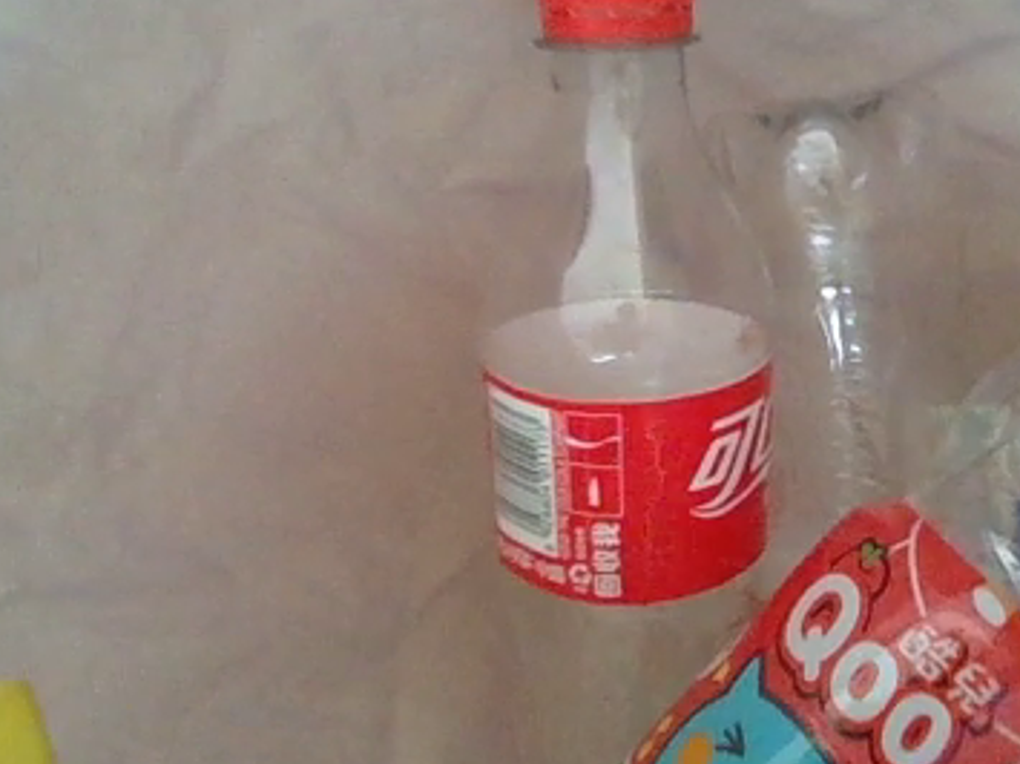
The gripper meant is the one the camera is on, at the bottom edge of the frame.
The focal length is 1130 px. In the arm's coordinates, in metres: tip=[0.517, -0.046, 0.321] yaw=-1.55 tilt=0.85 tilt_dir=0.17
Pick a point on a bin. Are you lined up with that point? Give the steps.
Bin: at (84, 394)
Going straight down, the gripper lands at: (719, 758)
Gap right in the image ≈ -0.097 m
Gap up in the image ≈ 0.054 m
Image right, in the arm's axes = (cos(yaw), sin(yaw)) = (cos(-1.55), sin(-1.55)) = (0.021, -1.000)
Image up, in the arm's axes = (-sin(yaw), cos(yaw)) = (1.000, 0.021)
Move = gap right · image right + gap up · image up = -0.097 · (0.021, -1.000) + 0.054 · (1.000, 0.021) = (0.052, 0.098) m
Target = tip + move = (0.517, -0.046) + (0.052, 0.098) = (0.569, 0.052) m
Distance to move = √(0.052² + 0.098²) = 0.111 m
Lined up (within 0.02 m)? 0.111 ≥ 0.02, so no
